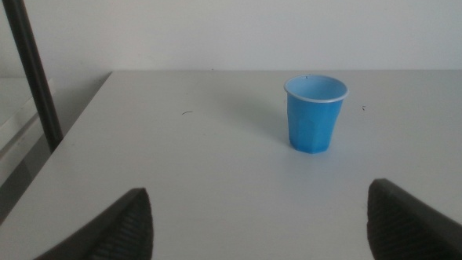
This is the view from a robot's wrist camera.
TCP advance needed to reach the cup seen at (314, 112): 0.254 metres
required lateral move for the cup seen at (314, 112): right
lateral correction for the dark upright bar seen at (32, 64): left
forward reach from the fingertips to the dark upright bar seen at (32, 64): 0.294 metres
